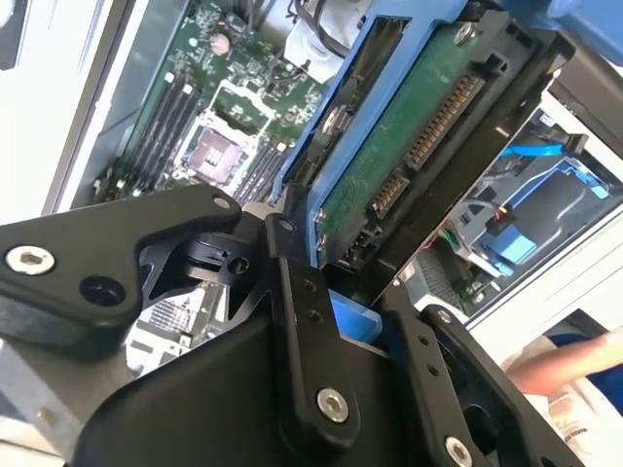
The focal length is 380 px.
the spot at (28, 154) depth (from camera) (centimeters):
48
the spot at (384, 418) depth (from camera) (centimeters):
7
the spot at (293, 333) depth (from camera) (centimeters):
7
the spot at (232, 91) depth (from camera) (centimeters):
42
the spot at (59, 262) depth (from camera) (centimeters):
6
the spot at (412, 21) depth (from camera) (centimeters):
12
